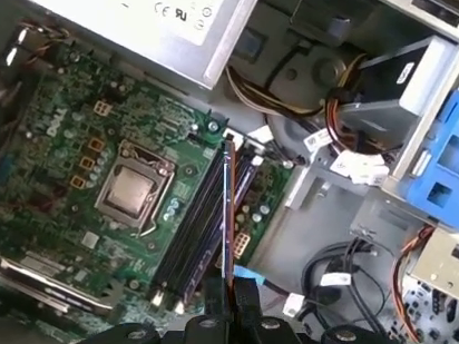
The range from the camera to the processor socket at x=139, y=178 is 38cm.
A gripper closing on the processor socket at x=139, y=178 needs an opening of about 5cm.
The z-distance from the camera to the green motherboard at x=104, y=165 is 38cm.
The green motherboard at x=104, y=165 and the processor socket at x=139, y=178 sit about 3cm from each other.
